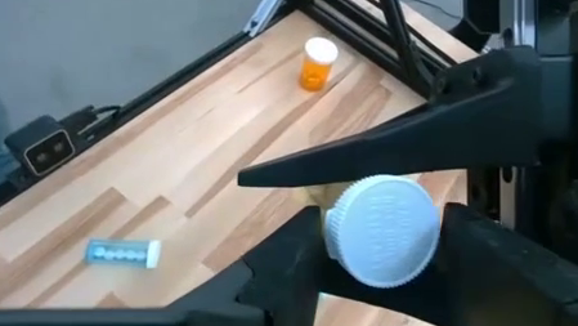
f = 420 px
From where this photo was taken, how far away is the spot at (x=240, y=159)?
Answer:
about 526 millimetres
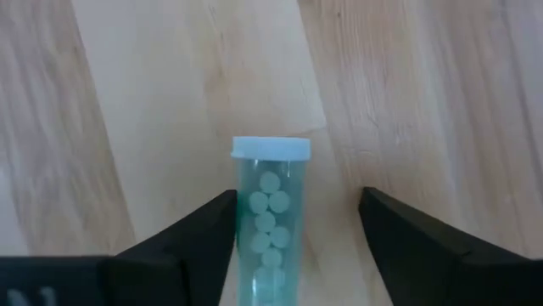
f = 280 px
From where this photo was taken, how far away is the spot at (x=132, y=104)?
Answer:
about 106 millimetres
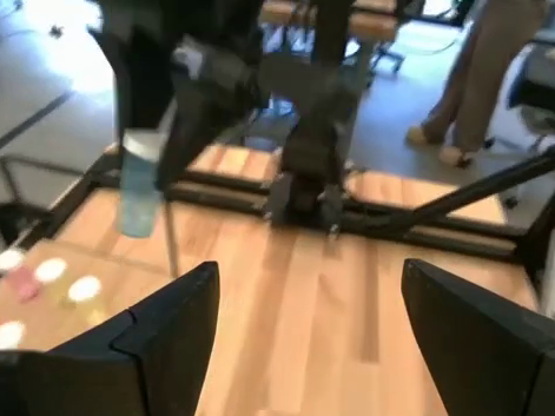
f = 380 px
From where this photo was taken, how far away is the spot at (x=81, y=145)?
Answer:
about 2178 millimetres
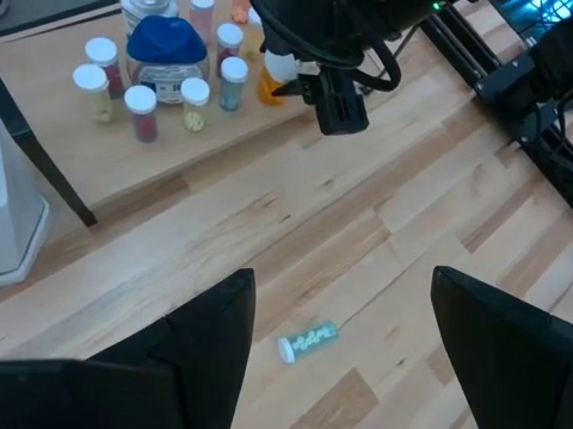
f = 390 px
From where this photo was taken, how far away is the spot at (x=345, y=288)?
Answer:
about 453 millimetres
